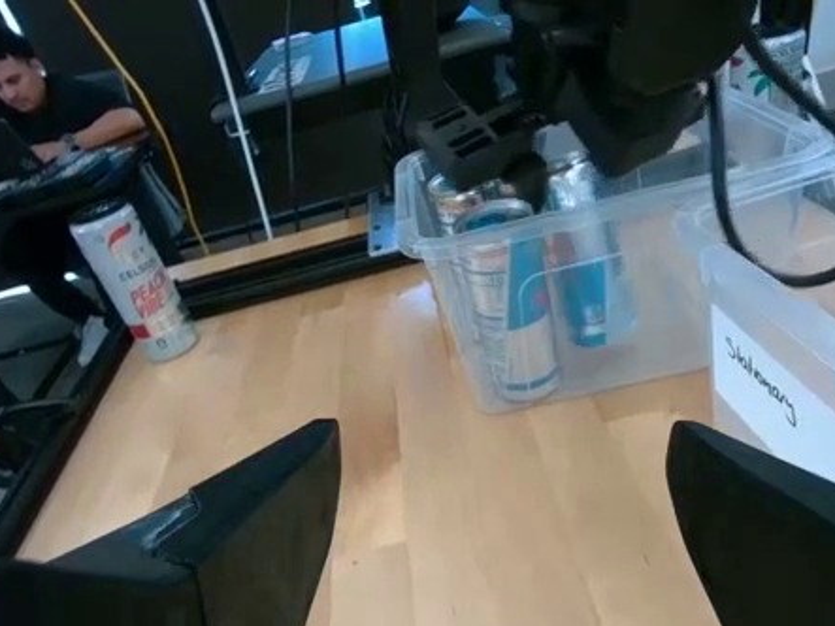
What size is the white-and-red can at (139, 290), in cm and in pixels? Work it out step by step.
True size ≈ 15.9 cm
Edges: (96, 208), (175, 357)
Apparent size = √((175 - 96)² + (357 - 208)²) = 169 px
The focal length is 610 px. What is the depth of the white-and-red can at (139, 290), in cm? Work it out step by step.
Depth = focal length × true size / apparent size = 610 × 15.9 / 169 = 57.4 cm
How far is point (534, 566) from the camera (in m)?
0.334
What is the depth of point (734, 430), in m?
0.358
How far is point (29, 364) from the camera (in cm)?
262.4
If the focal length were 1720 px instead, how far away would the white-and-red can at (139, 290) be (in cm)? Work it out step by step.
Depth = focal length × true size / apparent size = 1720 × 15.9 / 169 = 161.8 cm
